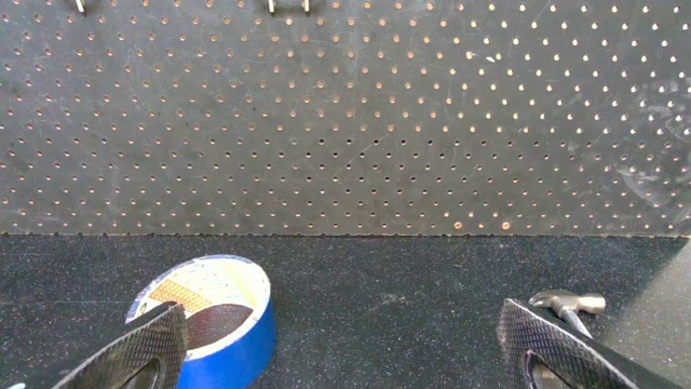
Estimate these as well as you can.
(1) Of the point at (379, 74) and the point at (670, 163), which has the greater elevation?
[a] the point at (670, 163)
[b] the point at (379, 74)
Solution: b
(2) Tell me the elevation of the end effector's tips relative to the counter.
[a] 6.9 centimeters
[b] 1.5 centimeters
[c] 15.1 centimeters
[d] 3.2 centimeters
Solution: c
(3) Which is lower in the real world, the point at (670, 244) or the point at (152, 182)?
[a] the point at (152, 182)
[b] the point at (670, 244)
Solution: b
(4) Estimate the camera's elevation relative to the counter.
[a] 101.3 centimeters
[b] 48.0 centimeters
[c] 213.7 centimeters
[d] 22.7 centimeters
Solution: d
